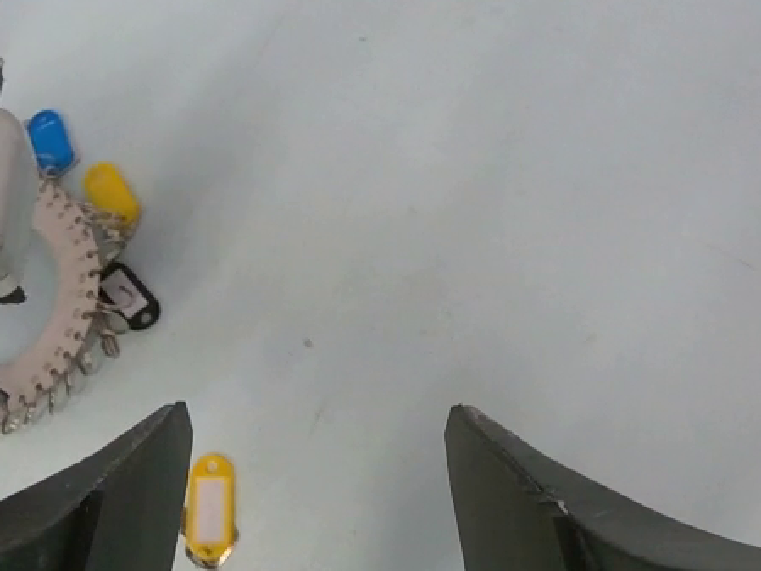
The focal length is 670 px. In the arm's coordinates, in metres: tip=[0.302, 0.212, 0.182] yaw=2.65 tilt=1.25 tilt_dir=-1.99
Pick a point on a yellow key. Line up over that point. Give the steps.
Yellow key: at (105, 187)
Going straight down, the gripper lands at: (398, 506)
Offset right in the picture ≈ -0.160 m
Offset up in the picture ≈ 0.185 m
Picture right, in the arm's axes = (cos(yaw), sin(yaw)) = (cos(2.65), sin(2.65)) = (-0.882, 0.472)
Picture up, in the arm's axes = (-sin(yaw), cos(yaw)) = (-0.472, -0.882)
Move = offset right · picture right + offset up · picture up = -0.160 · (-0.882, 0.472) + 0.185 · (-0.472, -0.882) = (0.054, -0.239) m
Goal = tip + move = (0.302, 0.212) + (0.054, -0.239) = (0.356, -0.027) m
Length of the move = √(0.054² + (-0.239)²) = 0.245 m
Already lined up (within 0.02 m)? 0.245 ≥ 0.02, so no
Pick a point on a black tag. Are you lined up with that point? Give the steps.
Black tag: at (121, 288)
Going straight down, the gripper lands at: (398, 506)
Offset right in the picture ≈ -0.144 m
Offset up in the picture ≈ 0.119 m
Picture right, in the arm's axes = (cos(yaw), sin(yaw)) = (cos(2.65), sin(2.65)) = (-0.882, 0.472)
Picture up, in the arm's axes = (-sin(yaw), cos(yaw)) = (-0.472, -0.882)
Move = offset right · picture right + offset up · picture up = -0.144 · (-0.882, 0.472) + 0.119 · (-0.472, -0.882) = (0.071, -0.173) m
Goal = tip + move = (0.302, 0.212) + (0.071, -0.173) = (0.373, 0.039) m
Length of the move = √(0.071² + (-0.173)²) = 0.187 m
Lined up (within 0.02 m)? 0.187 ≥ 0.02, so no
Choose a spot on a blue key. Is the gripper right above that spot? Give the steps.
Blue key: at (49, 138)
Going straight down, the gripper lands at: (398, 506)
Offset right in the picture ≈ -0.200 m
Offset up in the picture ≈ 0.223 m
Picture right, in the arm's axes = (cos(yaw), sin(yaw)) = (cos(2.65), sin(2.65)) = (-0.882, 0.472)
Picture up, in the arm's axes = (-sin(yaw), cos(yaw)) = (-0.472, -0.882)
Move = offset right · picture right + offset up · picture up = -0.200 · (-0.882, 0.472) + 0.223 · (-0.472, -0.882) = (0.071, -0.291) m
Goal = tip + move = (0.302, 0.212) + (0.071, -0.291) = (0.373, -0.079) m
Length of the move = √(0.071² + (-0.291)²) = 0.300 m
Lined up (within 0.02 m)? 0.300 ≥ 0.02, so no
